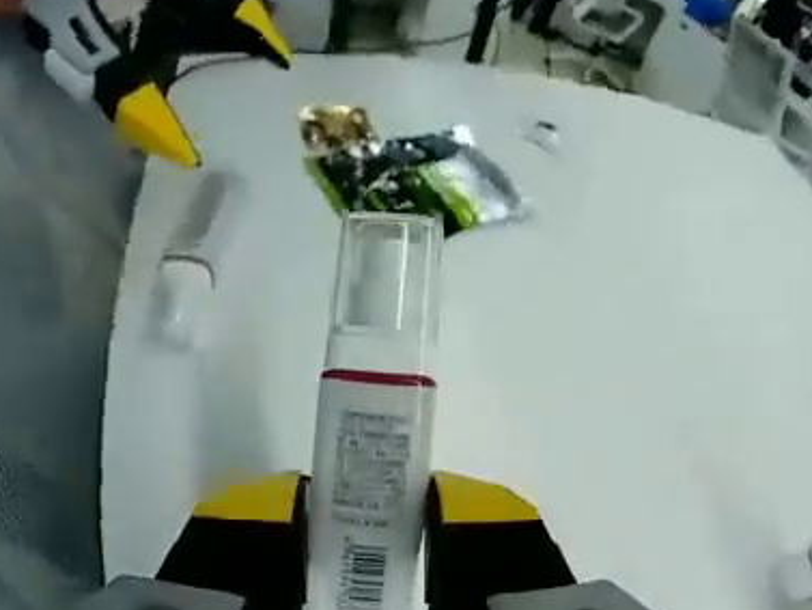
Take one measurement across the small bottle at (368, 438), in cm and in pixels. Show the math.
Physical size ≈ 2.6 cm
Edge pixels: (317, 432), (429, 445)
Size in pixels = √((429 − 317)² + (445 − 432)²) = 113 px
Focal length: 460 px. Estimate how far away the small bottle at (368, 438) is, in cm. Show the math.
Distance from the camera = focal length × physical size / size in pixels = 460 × 2.6 / 113 = 10.6 cm
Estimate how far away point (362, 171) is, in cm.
33.7
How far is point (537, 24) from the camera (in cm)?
289.6
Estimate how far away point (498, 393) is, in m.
0.232
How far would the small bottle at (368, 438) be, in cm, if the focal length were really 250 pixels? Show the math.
Distance from the camera = focal length × physical size / size in pixels = 250 × 2.6 / 113 = 5.8 cm
